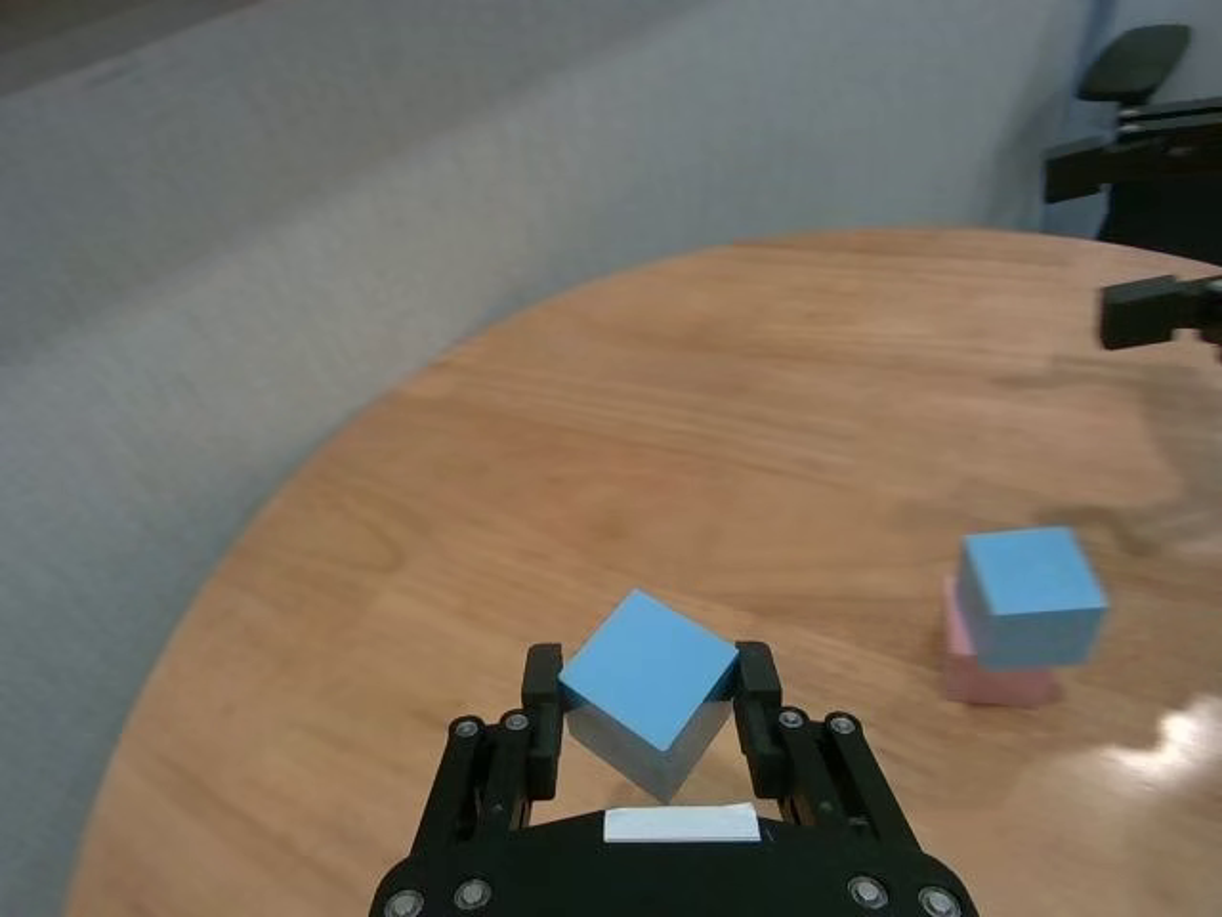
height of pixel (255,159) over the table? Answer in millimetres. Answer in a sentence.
It's 150 millimetres up.
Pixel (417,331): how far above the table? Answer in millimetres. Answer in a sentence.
It's 21 millimetres up.
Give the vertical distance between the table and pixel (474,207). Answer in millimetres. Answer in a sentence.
It's 71 millimetres up.
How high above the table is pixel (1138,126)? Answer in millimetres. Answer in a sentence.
Its height is 127 millimetres.
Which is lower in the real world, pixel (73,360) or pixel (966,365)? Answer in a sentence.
It's pixel (966,365).
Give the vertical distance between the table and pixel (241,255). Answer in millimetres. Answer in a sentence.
It's 113 millimetres up.
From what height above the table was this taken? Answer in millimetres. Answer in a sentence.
It's 252 millimetres up.
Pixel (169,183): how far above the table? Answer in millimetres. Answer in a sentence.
Its height is 157 millimetres.
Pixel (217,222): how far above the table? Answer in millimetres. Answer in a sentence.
It's 132 millimetres up.
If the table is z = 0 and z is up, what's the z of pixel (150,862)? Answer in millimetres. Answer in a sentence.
Its height is 0 millimetres.
